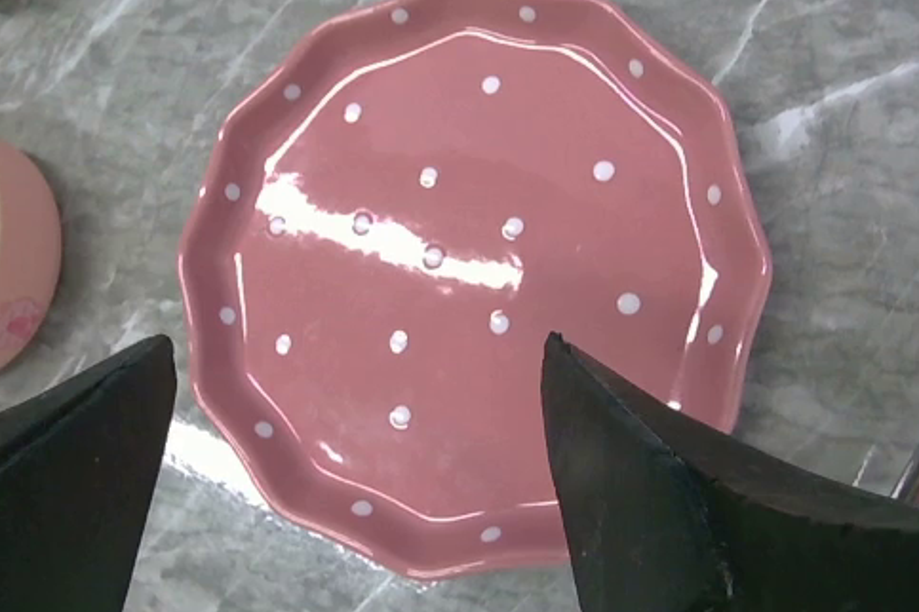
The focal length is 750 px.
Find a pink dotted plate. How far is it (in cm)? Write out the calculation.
Location: (476, 168)
Edge pixels: (238, 450), (708, 86)
Apparent size = √((708 - 238)² + (450 - 86)²) = 594 px
Real size ≈ 19.1 cm
Distance = focal length × real size / apparent size = 750 × 19.1 / 594 = 24.1 cm
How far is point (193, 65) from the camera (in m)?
0.32
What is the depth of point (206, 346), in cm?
27.1
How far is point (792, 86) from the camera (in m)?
0.24
